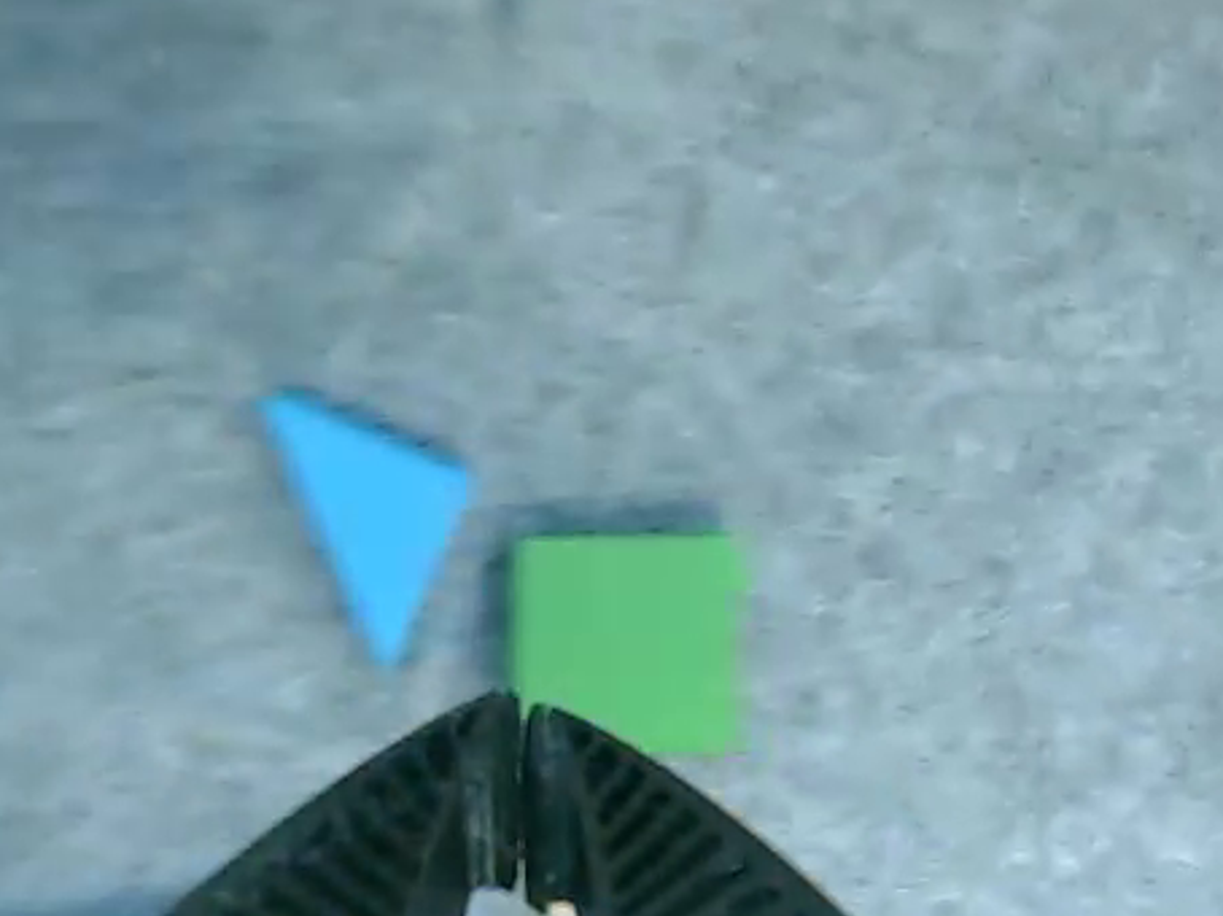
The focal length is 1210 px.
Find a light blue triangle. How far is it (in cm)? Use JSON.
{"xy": [386, 502], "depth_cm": 19.4}
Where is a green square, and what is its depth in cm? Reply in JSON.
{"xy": [623, 618], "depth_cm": 19.7}
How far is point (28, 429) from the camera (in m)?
0.196
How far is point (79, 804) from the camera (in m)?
0.210
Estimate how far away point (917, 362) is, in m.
0.205
